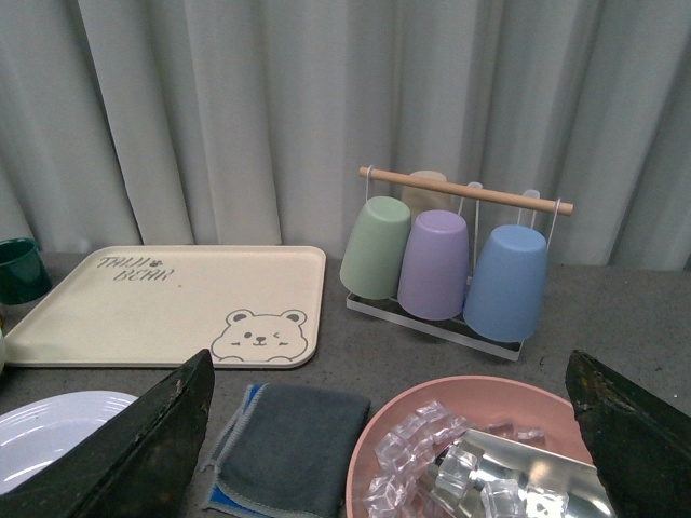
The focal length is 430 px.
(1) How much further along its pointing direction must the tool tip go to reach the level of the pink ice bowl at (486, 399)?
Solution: 170 mm
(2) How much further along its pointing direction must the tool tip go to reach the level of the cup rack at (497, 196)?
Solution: 385 mm
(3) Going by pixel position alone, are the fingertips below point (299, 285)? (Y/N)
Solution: Y
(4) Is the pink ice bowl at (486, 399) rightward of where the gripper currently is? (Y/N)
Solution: Y
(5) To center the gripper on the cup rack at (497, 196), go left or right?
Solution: Right
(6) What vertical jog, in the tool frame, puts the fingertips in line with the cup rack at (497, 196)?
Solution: Down: 108 mm
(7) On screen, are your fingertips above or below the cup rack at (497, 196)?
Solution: Below
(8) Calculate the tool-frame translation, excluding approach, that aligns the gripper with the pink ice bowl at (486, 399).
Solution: Right: 105 mm / down: 199 mm
